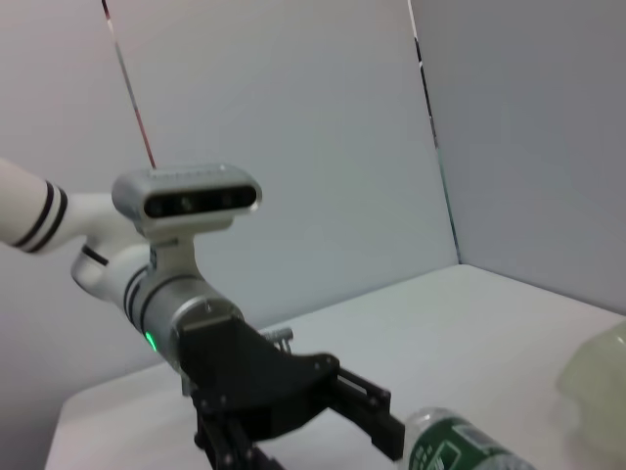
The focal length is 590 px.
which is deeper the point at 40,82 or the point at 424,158 point at 424,158
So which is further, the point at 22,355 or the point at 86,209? point at 22,355
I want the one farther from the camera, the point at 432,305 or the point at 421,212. point at 421,212
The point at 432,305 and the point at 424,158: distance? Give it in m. 0.23
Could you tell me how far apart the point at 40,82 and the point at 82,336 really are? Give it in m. 0.33
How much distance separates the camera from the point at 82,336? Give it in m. 0.79
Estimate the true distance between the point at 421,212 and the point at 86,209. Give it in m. 0.51
